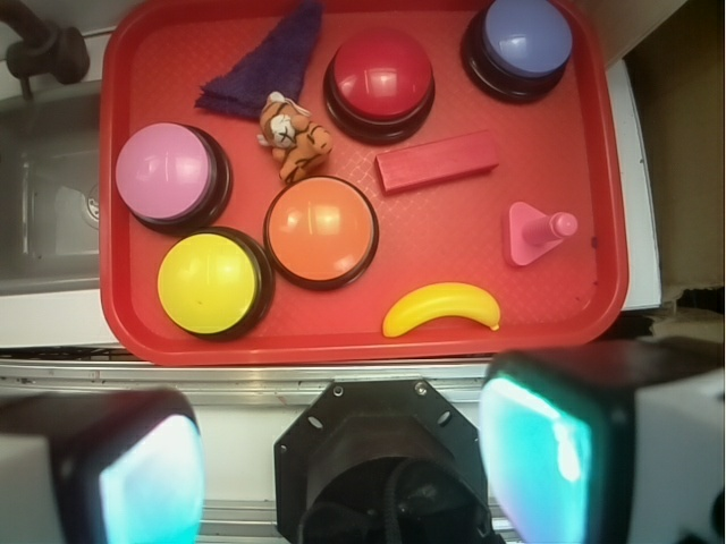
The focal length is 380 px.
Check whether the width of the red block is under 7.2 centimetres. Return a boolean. true
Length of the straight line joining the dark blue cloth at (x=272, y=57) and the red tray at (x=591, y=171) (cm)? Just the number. 27.0
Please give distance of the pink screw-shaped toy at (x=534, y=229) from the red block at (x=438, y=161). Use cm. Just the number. 8.6
